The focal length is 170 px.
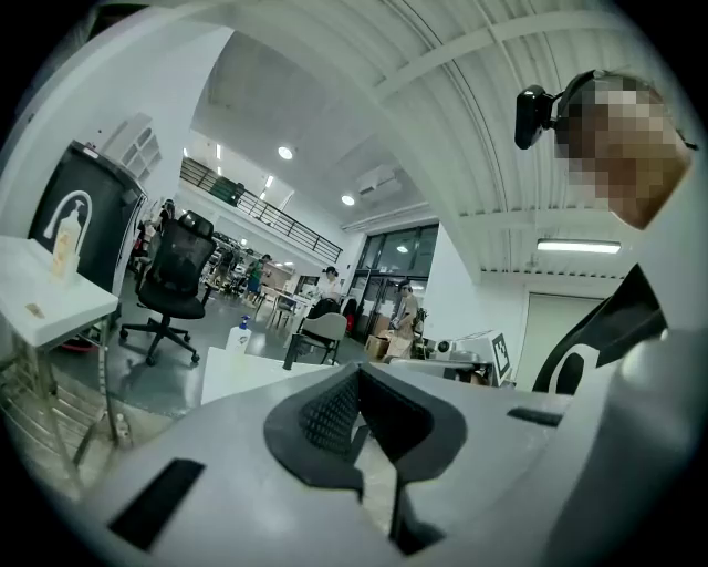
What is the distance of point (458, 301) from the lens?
11.634 feet

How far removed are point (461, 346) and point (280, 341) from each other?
3.039 meters

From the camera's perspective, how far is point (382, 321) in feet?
16.986

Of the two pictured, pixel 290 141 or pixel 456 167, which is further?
pixel 290 141

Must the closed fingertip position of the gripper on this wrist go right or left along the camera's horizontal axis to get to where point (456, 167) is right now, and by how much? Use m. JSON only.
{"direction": "right", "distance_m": 1.085}

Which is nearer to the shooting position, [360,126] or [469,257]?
[469,257]

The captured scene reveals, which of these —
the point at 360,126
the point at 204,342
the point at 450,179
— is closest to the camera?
the point at 204,342

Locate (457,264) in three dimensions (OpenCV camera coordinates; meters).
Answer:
(2.595, -0.424, 3.891)

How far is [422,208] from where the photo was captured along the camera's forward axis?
16.332ft

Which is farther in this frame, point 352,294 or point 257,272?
point 352,294

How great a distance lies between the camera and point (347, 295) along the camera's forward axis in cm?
666.8

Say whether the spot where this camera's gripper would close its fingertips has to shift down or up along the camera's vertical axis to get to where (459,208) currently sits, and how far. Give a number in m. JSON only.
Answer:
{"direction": "up", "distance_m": 1.055}

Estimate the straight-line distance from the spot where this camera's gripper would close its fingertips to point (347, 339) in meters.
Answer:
5.311

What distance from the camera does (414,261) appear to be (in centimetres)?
529.6

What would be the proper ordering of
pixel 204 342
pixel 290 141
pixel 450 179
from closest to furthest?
1. pixel 204 342
2. pixel 450 179
3. pixel 290 141

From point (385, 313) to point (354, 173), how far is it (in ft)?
16.551

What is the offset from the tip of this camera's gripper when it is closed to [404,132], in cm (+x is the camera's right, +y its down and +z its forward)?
(42.4, -137.8, 106.2)

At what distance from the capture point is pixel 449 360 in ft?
0.647

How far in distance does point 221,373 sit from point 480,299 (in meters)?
4.244

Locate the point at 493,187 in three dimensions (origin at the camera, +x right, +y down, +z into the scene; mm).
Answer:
(1574, -1062, 1440)

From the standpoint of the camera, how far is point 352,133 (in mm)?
4109

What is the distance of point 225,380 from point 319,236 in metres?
6.834

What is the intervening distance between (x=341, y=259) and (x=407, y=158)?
6.187 metres

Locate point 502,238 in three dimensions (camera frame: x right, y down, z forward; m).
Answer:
(2.354, -0.675, 2.135)

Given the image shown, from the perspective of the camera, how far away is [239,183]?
4.921 meters

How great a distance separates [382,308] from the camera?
540.3 cm

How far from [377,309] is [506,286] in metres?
3.710
